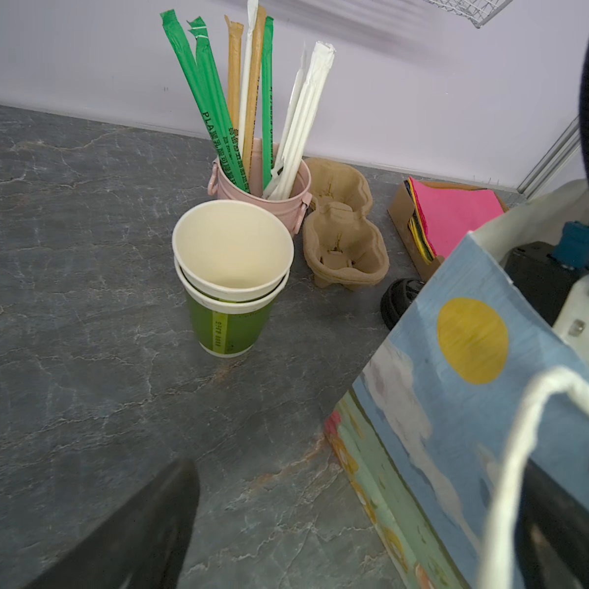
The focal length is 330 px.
Input: Looking down from my wrist, is the green paper-wrapped straw at (267, 33) off to my left? Reply YES or NO.
Output: YES.
Input: Looking down from my wrist, is the pink metal bucket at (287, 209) off to my left? Reply YES or NO.
Output: YES.
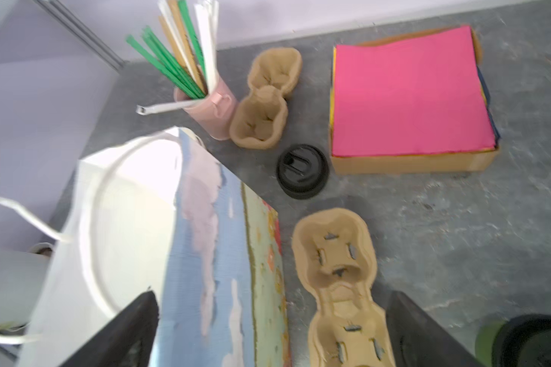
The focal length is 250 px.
Input: Looking down from my wrist, is the black lid at (303, 170) off to my left? Reply YES or NO.
Output: NO.
